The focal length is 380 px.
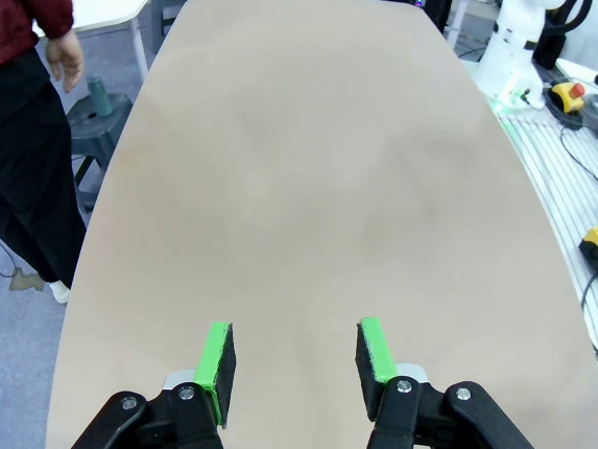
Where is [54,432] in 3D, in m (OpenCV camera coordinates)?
(-0.232, 0.195, 0.266)

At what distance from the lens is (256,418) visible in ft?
0.977

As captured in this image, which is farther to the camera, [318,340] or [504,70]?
[504,70]

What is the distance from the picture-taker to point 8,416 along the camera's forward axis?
0.958 meters

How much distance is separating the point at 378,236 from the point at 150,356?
0.271 meters

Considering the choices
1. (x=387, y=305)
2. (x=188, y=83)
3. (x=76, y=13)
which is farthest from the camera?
(x=76, y=13)

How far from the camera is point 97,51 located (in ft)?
7.717

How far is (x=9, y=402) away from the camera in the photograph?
989 millimetres

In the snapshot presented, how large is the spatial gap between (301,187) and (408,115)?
23.1 centimetres

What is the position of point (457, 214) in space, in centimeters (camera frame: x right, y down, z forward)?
(19.7, -1.3, 44.3)

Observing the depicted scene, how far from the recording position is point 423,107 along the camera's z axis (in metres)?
0.571

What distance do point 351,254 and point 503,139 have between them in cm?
35.4

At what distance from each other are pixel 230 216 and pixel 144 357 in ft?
0.595

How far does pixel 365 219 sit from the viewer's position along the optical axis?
431mm

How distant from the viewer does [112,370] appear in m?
0.311

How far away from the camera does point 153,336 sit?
0.336 meters

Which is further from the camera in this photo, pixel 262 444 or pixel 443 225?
pixel 443 225

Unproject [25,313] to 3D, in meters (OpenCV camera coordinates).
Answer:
(-1.092, 0.346, 1.202)

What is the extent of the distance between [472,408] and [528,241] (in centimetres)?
42.2

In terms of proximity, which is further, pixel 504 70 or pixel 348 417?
pixel 504 70

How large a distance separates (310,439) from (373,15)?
85.1 centimetres

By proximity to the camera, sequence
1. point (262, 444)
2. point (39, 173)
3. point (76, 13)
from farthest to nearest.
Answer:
point (76, 13) > point (39, 173) > point (262, 444)

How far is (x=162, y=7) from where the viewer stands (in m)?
1.584
